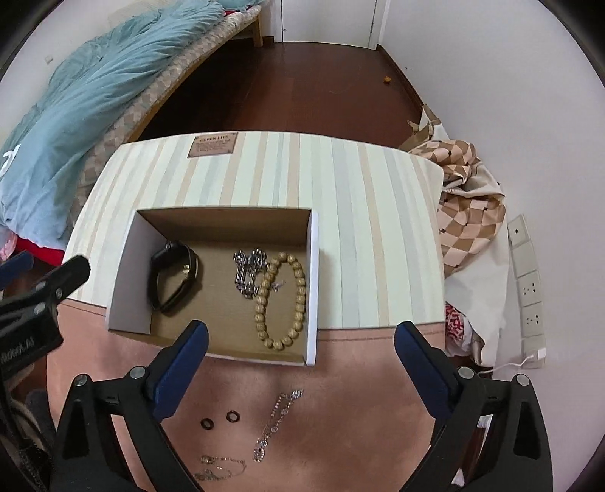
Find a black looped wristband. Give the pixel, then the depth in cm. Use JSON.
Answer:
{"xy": [175, 276], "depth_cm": 23.1}

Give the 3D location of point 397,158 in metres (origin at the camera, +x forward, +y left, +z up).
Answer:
(0.301, -0.142, 0.145)

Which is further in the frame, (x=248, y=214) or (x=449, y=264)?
(x=449, y=264)

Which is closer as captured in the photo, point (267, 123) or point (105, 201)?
point (105, 201)

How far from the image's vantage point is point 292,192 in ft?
0.896

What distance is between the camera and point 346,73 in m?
1.183

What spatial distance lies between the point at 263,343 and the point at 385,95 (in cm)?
147.9

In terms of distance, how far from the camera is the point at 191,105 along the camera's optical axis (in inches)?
40.54

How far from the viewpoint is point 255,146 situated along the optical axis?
0.302 metres

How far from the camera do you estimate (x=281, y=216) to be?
19.5 cm

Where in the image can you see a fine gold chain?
(223, 467)

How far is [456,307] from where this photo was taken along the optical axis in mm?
492

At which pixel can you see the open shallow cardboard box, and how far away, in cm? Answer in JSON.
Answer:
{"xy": [227, 223], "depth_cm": 20.8}

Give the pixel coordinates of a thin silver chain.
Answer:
(276, 424)

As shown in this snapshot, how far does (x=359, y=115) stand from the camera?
0.994 m

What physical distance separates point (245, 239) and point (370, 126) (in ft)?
3.366

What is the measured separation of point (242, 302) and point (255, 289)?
19 millimetres

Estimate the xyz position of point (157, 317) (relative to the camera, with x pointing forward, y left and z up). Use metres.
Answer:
(0.215, 0.157, -0.066)

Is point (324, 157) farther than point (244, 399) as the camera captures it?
Yes

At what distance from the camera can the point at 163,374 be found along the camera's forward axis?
2.51 inches

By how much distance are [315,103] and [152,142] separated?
978 millimetres
